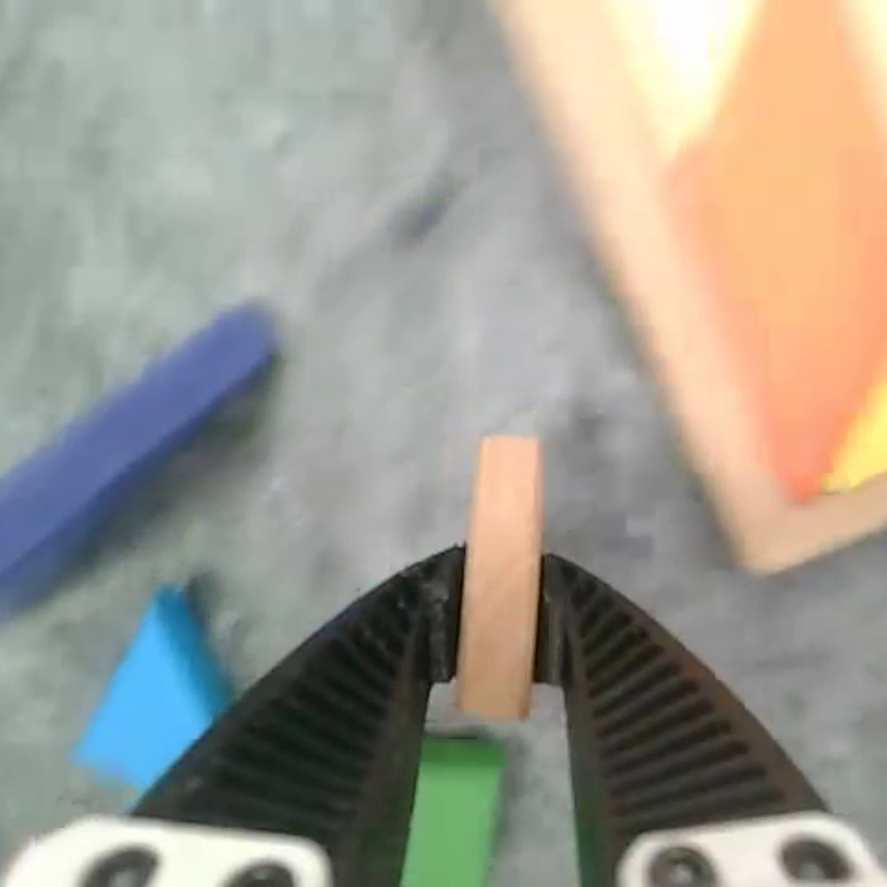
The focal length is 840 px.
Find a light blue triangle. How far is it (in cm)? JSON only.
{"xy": [170, 688], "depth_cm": 12.9}
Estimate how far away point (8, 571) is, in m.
0.10
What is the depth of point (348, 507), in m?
0.13
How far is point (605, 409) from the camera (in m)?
0.12
